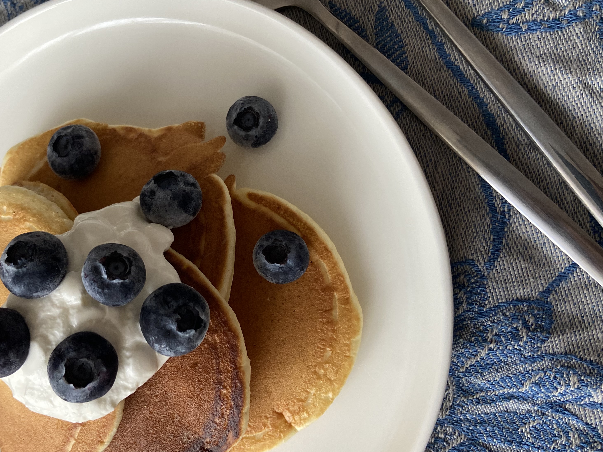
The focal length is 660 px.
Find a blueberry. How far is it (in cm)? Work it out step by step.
Location: (174, 319)
Endpoints: (164, 355), (184, 284)
Span in pixels = √((184 - 164)² + (355 - 284)²) = 74 px
True span ≈ 1.8 cm
Distance = focal length × true span / span in pixels = 660 × 1.8 / 74 = 16.1 cm
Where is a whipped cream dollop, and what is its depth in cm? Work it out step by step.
Location: (93, 314)
Endpoints: (50, 415), (138, 198)
Span in pixels = √((138 - 50)² + (415 - 198)²) = 234 px
True span ≈ 6.0 cm
Distance = focal length × true span / span in pixels = 660 × 6.0 / 234 = 16.9 cm
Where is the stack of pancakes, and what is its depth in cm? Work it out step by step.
Location: (226, 361)
Endpoints: (24, 142), (283, 440)
Span in pixels = √((283 - 24)² + (440 - 142)²) = 395 px
True span ≈ 11.4 cm
Distance = focal length × true span / span in pixels = 660 × 11.4 / 395 = 19.0 cm
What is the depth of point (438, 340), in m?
0.183
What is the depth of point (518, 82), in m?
0.192
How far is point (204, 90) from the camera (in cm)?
20.8
